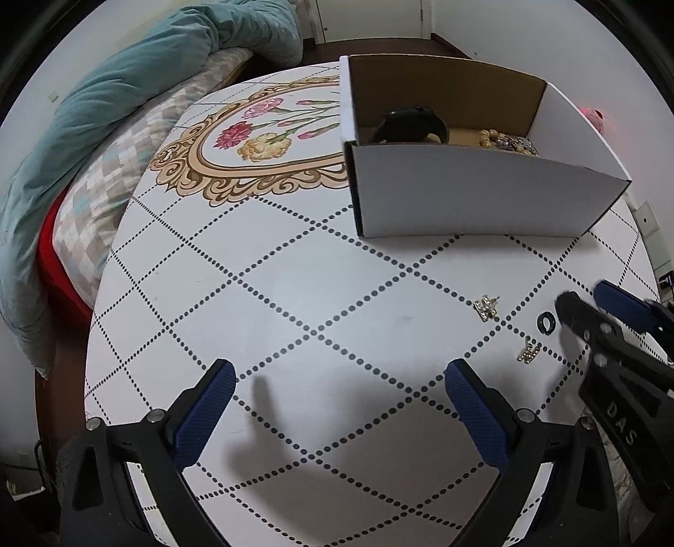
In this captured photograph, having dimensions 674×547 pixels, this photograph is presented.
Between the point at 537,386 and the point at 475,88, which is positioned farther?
the point at 475,88

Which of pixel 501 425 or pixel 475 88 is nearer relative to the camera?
pixel 501 425

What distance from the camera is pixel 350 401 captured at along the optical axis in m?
0.119

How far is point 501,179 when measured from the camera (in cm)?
9.4

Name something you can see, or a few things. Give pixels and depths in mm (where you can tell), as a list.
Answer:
- earrings (486, 308): 125 mm
- white cardboard box (485, 198): 109 mm
- ring (545, 324)
- teal duvet (105, 110)

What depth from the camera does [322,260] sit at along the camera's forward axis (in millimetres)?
149

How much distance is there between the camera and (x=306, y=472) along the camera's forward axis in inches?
4.24

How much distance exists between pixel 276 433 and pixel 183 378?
70 mm

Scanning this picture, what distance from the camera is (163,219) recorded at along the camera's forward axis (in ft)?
0.613

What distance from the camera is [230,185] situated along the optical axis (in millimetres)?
186

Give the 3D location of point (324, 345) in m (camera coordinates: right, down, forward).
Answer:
(-0.008, 0.031, 0.131)

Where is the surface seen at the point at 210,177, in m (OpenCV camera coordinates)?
(-0.114, -0.096, 0.195)

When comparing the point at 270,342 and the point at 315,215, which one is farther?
the point at 315,215

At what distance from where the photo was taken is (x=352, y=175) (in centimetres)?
10.3

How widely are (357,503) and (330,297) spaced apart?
11.5cm

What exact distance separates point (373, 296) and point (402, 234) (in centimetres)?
4.1

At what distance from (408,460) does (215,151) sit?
0.957ft

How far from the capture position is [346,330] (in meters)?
0.133
